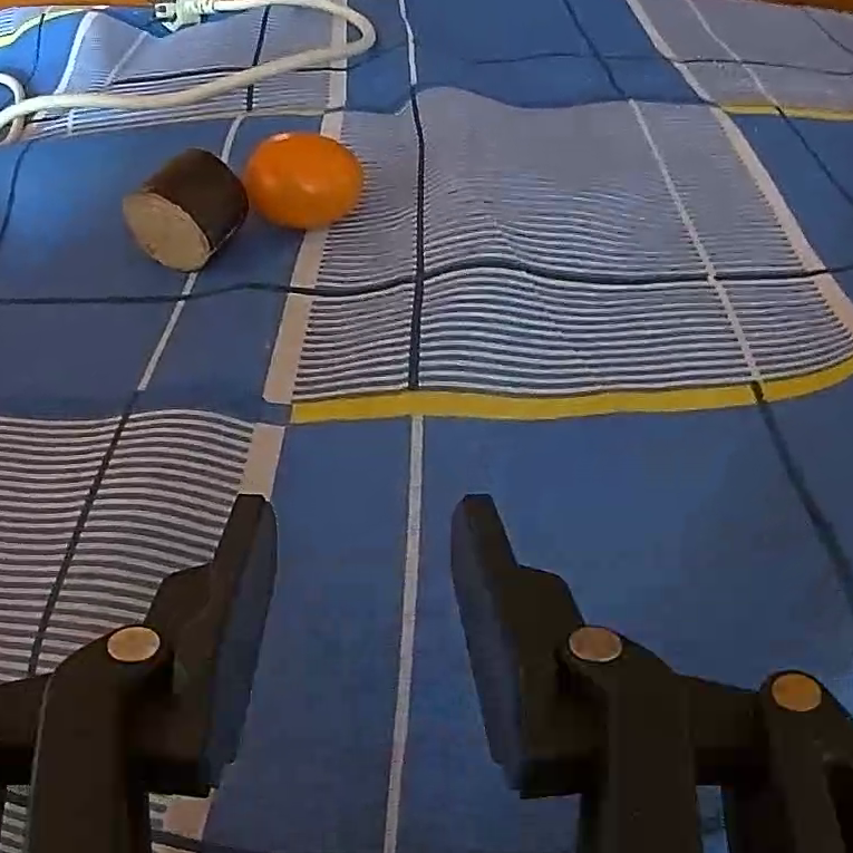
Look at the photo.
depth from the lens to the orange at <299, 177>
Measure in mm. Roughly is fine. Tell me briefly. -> Roughly 222 mm from the viewpoint.
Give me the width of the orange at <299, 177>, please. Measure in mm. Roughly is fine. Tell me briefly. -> 40 mm
